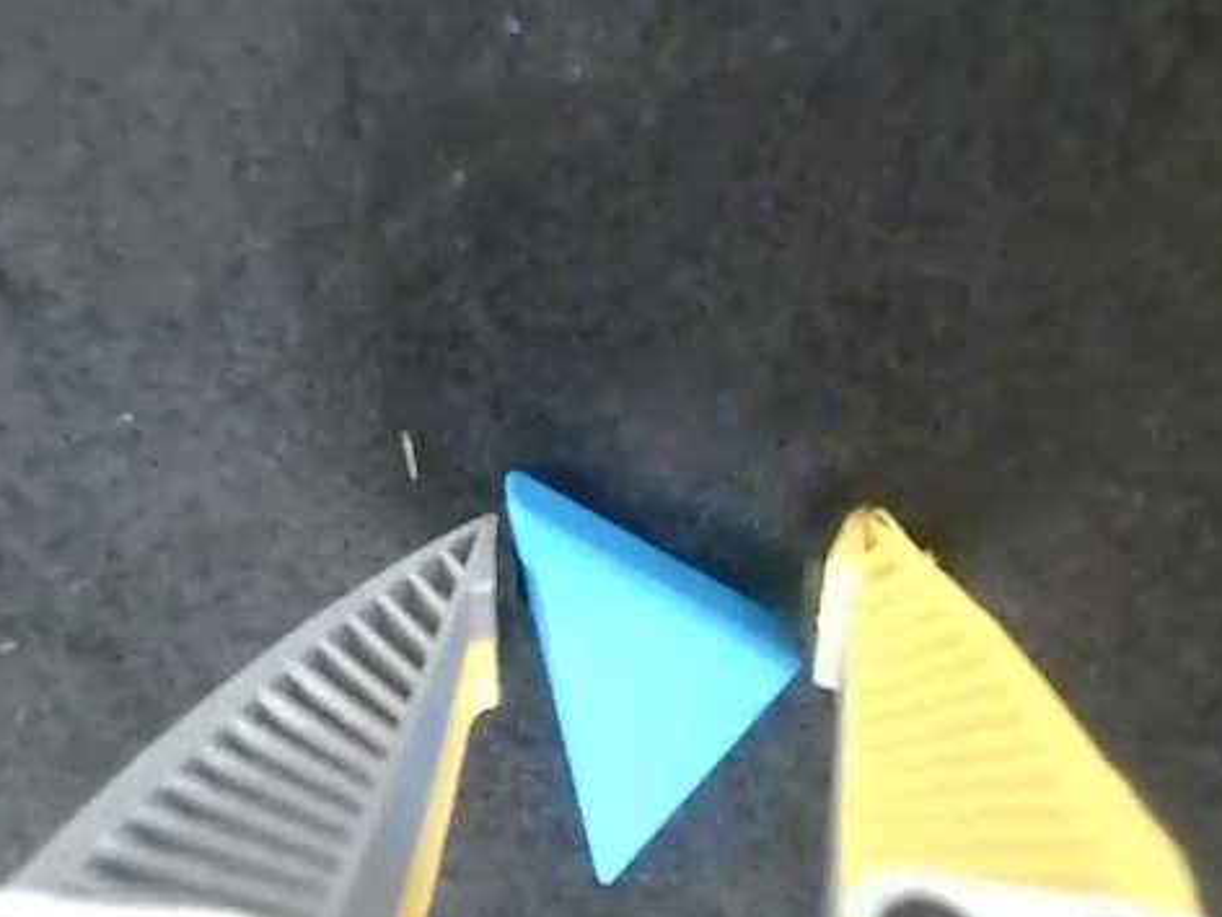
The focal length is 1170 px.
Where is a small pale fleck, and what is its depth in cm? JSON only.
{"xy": [407, 449], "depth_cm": 11.0}
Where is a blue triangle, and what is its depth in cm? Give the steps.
Position in the image: (643, 685)
Endpoints: (550, 681), (779, 624)
Apparent size = √((779 - 550)² + (681 - 624)²) = 236 px
Actual size ≈ 2.3 cm
Distance from the camera = focal length × actual size / apparent size = 1170 × 2.3 / 236 = 11.4 cm
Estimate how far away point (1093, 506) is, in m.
0.112
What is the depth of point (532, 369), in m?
0.106
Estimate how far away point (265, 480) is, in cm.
11.1
